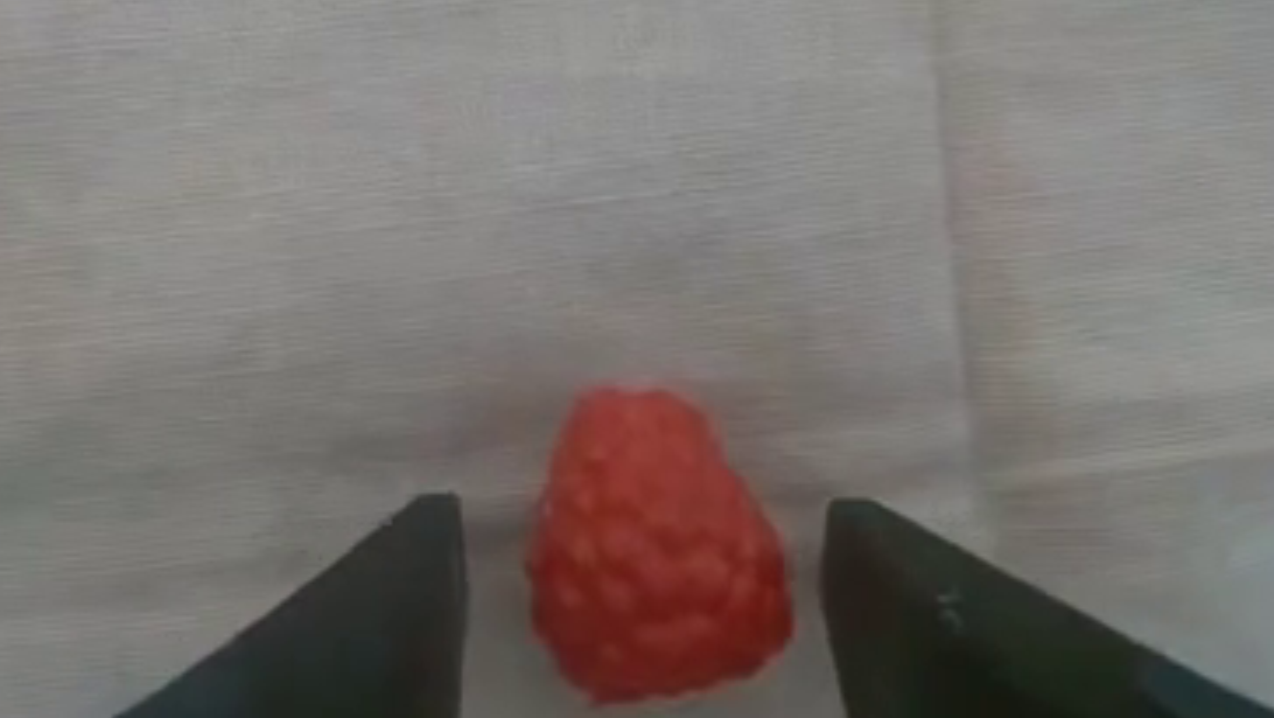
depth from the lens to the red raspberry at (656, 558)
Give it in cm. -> 9.5 cm
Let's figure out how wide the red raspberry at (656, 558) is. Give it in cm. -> 2.1 cm
